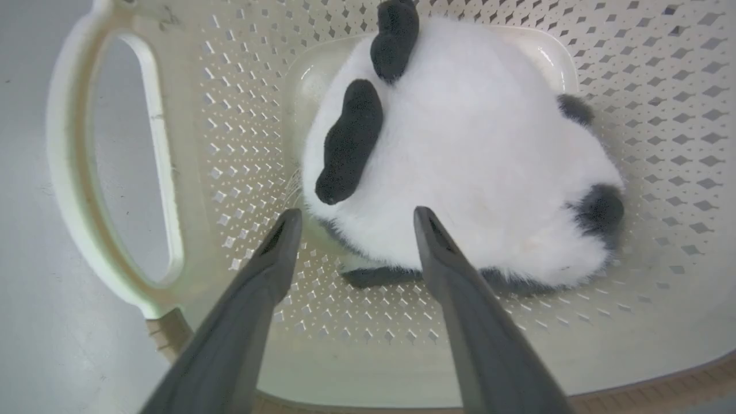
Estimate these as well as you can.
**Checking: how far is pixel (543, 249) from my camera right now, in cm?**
16.0 centimeters

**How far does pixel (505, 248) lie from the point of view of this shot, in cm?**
16.0 centimeters

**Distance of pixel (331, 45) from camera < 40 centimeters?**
yes

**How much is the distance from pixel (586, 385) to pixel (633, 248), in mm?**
124 millimeters

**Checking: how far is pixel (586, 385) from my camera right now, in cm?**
12.4 centimeters

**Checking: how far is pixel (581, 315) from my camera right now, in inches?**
6.7 inches

